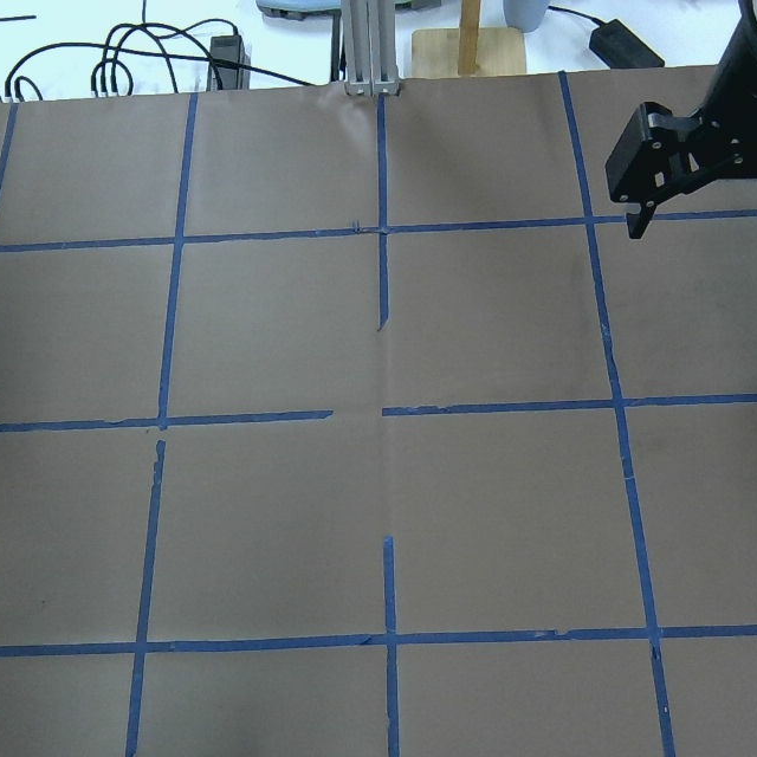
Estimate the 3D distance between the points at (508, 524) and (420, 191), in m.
0.43
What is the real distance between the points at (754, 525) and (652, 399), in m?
0.16
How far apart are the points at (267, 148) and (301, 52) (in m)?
0.27
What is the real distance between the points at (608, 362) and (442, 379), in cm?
18.0
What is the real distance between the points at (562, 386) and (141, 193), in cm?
56.7
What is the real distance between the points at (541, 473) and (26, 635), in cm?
53.4
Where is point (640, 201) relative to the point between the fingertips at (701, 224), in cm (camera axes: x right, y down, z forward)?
-5.6, -0.4, -4.2
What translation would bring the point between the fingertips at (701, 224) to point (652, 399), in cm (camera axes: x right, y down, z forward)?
7.2, 10.9, 30.9
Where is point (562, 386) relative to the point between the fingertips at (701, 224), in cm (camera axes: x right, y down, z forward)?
-1.9, 9.5, 32.4
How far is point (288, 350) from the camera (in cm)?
92.4
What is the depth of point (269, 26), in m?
1.24
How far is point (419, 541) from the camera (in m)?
0.82
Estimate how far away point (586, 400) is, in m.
0.87
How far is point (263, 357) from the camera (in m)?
0.92
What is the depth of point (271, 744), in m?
0.75
